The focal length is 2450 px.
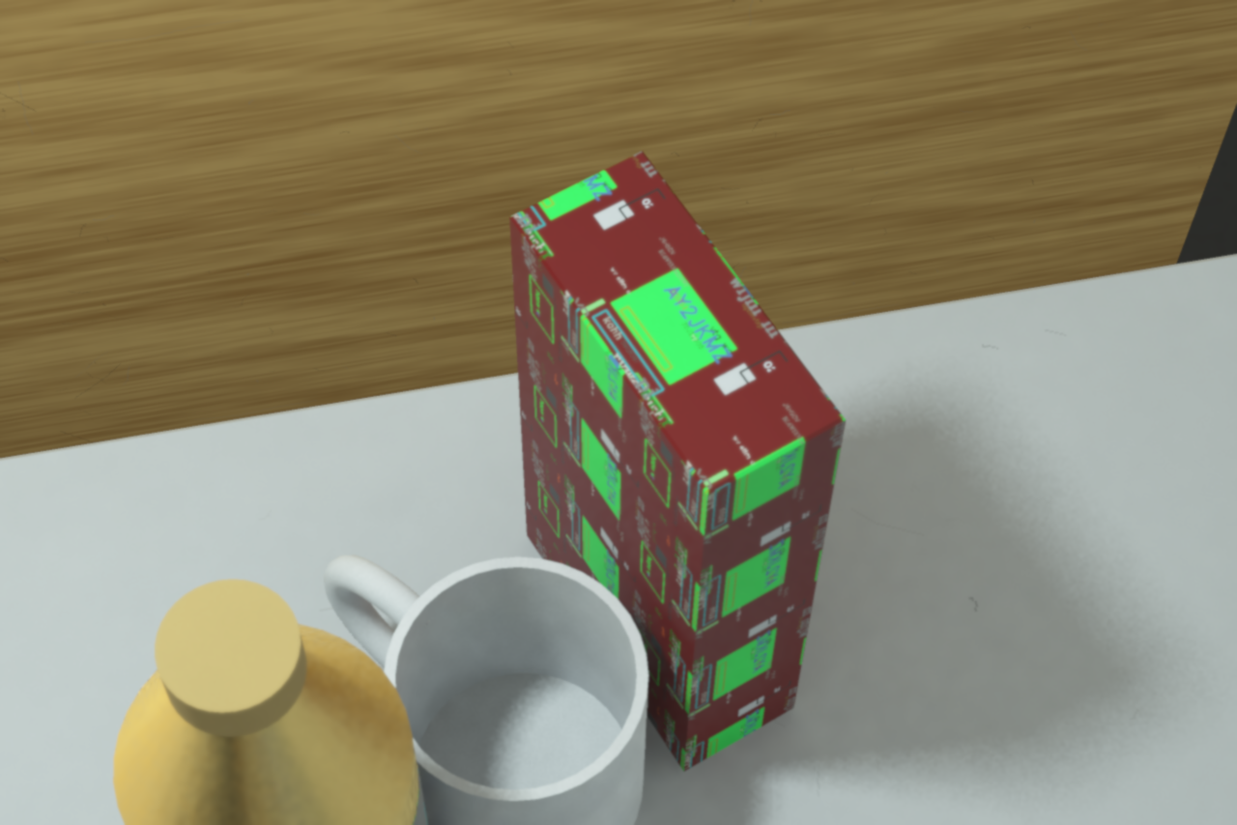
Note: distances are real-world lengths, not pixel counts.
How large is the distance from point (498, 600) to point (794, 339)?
15.9cm

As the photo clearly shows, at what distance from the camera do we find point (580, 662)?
0.70 meters

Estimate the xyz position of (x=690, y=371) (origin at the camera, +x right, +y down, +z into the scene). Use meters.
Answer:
(0.017, -0.010, 0.577)

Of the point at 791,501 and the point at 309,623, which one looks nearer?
the point at 791,501

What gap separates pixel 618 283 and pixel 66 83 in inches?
14.23

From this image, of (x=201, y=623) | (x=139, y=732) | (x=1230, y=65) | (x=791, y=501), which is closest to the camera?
(x=201, y=623)

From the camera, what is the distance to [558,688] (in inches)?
28.37

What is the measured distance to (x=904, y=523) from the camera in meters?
0.75

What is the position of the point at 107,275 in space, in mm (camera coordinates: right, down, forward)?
(-205, -55, 987)

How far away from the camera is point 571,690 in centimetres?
72.0

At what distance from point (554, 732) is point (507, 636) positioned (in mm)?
35

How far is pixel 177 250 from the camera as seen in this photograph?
38.63 inches

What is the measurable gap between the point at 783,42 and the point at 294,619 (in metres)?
0.49

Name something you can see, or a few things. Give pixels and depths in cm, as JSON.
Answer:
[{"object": "mug", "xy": [509, 688], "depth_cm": 72.0}]

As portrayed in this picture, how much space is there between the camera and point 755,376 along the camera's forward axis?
1.891ft

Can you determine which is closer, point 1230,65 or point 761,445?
point 761,445

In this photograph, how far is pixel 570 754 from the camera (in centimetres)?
71.0

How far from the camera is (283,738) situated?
521 mm
